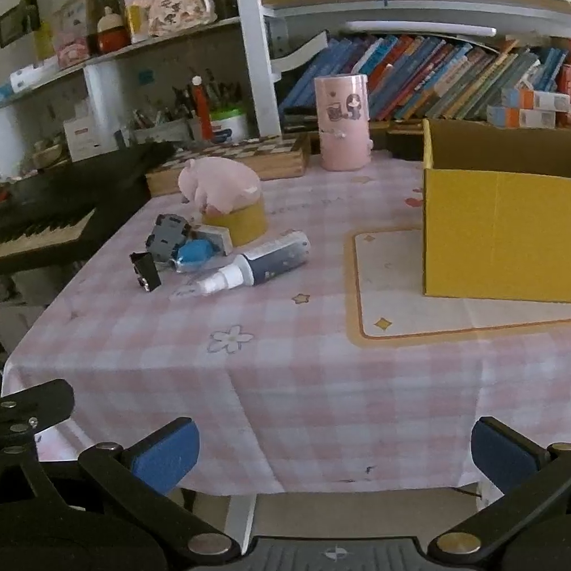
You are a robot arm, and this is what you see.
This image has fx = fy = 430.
Prompt: To slide the pink cylinder cup away from the keyboard piano, which way should I push it, left or right, from the camera's view?
Response: right

Prompt: Cutting a strip off one side of this photo to lose the keyboard piano but keep the pink cylinder cup, which side should I cut, right or left?
Response: left

Prompt: With two side-by-side cameras at this spot, which would have the smaller pixel offset between views: the pink cylinder cup or the bottle located at column 262, row 261?
Response: the pink cylinder cup

